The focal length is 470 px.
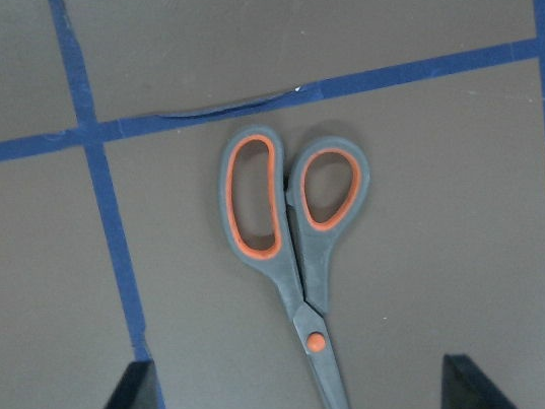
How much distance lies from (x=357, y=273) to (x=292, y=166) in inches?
2.73

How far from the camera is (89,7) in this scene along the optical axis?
22.5cm

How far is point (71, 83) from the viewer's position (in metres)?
0.23

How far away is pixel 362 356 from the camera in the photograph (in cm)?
26.7

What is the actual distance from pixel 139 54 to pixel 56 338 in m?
0.16

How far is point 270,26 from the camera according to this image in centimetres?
23.3

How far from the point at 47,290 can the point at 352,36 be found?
206 mm

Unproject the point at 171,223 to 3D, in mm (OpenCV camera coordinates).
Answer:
(-53, 10, 246)

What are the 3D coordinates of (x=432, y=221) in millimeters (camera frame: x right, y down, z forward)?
(87, 9, 257)

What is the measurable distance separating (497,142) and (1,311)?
0.28 m

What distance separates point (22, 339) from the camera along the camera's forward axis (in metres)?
0.25

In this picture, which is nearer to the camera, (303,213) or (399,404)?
(303,213)

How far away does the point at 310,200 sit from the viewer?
250 millimetres

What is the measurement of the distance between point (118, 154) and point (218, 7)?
0.292 ft

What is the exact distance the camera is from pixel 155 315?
25.4 centimetres

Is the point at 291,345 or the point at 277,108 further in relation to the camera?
the point at 291,345

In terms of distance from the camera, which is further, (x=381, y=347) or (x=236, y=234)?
(x=381, y=347)

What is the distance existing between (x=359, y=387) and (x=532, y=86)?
18.8 cm

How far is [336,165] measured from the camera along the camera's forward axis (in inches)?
9.75

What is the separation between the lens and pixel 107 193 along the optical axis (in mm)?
240

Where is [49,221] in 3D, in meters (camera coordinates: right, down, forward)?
(-0.115, 0.009, 0.240)
